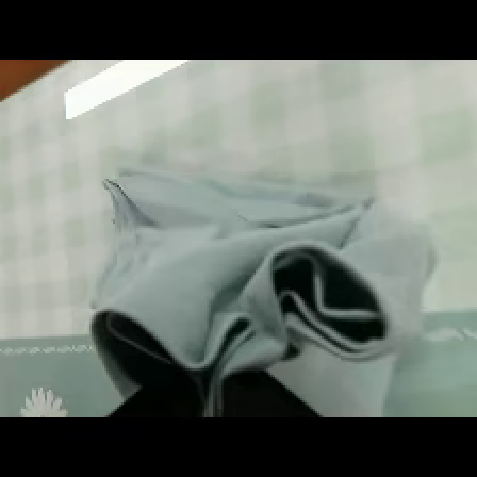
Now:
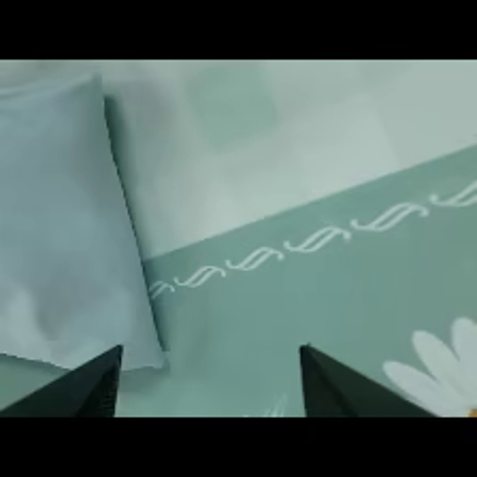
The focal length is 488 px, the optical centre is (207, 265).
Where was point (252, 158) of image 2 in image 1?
[462, 257]
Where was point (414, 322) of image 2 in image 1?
out of view
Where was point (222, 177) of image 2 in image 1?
[436, 264]
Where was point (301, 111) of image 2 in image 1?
out of view
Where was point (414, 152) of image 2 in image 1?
out of view
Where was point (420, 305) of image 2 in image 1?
out of view
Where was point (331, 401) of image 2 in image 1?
on the gripper
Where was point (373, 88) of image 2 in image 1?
out of view
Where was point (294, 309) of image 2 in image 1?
[464, 361]
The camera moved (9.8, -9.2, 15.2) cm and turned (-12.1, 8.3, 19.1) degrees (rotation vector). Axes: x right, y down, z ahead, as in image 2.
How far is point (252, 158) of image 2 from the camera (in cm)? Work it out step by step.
Match in image 1: (462, 257)
Lens distortion: small
Without the rotation = (462, 257) rotated by (12.1, -8.3, -19.1) degrees = (355, 86)
Disparity in x = 355 - 252 = 103 px
Pixels from centre = 355 - 207 = 148 px
Depth = (focal length * move right - pixels from centre * move ahead) / disparity = (488 * 9.8 - 148 * 15.2) / 103 = (4782.4 - 2249.6) / 103 = 2532.8 / 103 = 24.6 cm
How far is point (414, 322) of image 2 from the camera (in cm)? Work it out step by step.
Match in image 1: out of view, so can't triangulate
Depth ~ 23.1 cm
